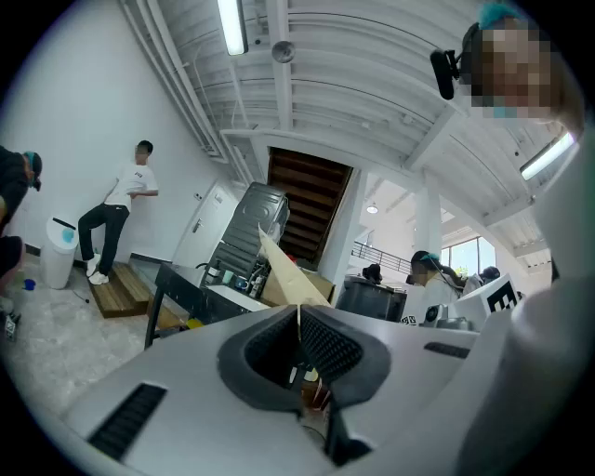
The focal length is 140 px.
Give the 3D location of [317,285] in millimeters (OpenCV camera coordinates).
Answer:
(156, 380, 1065)

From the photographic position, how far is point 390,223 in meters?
2.763

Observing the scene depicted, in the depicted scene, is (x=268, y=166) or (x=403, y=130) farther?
(x=268, y=166)

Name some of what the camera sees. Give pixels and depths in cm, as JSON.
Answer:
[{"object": "packet", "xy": [284, 274], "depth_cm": 16.1}]

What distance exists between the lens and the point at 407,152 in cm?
132.5

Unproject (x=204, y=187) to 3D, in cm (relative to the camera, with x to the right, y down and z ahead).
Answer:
(-187.5, -102.4, 244.9)

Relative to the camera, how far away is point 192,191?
86.21 inches

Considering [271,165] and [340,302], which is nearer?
[340,302]

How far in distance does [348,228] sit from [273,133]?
1508 millimetres

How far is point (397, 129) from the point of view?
1149 millimetres

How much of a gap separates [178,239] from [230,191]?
1727 millimetres

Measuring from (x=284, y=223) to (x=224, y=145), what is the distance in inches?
69.30

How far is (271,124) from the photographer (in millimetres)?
1660

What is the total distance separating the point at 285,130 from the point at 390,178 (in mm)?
1486

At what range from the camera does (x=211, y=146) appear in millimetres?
1920

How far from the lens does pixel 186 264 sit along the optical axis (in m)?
2.519

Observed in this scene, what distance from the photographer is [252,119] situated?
1646mm

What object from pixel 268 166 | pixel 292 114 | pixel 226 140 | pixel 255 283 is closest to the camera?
pixel 255 283
